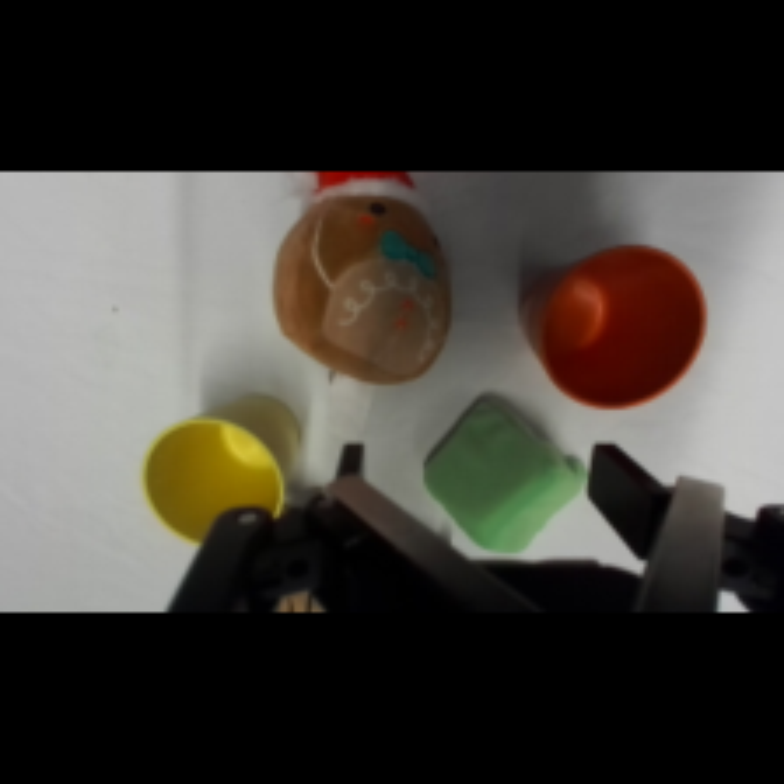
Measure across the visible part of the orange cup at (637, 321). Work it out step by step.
True span: about 9.7 cm
Edge pixels: (538, 354), (701, 300)
Span in pixels = sqrt((701 - 538)^2 + (354 - 300)^2) = 172 px
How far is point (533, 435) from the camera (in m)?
0.273
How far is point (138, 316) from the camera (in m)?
0.287
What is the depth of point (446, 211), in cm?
26.3
